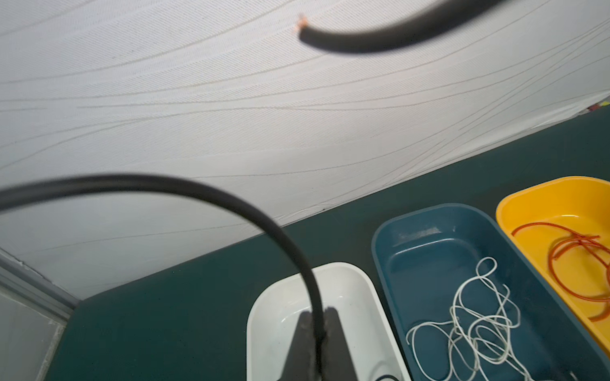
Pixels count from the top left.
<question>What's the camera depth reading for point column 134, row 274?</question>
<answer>54.5 centimeters.</answer>
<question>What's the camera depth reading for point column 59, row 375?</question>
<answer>44.9 centimeters.</answer>
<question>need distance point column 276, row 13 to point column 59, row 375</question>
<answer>60.0 centimeters.</answer>
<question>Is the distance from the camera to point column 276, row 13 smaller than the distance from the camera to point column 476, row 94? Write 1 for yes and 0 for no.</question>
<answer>1</answer>
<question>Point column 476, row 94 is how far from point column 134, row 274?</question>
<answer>71.6 centimeters.</answer>
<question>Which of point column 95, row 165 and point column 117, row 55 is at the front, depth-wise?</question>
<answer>Point column 117, row 55.</answer>
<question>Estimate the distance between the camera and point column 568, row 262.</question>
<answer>35.0 centimeters.</answer>
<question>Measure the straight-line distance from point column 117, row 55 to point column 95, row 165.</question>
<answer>16.0 centimeters.</answer>
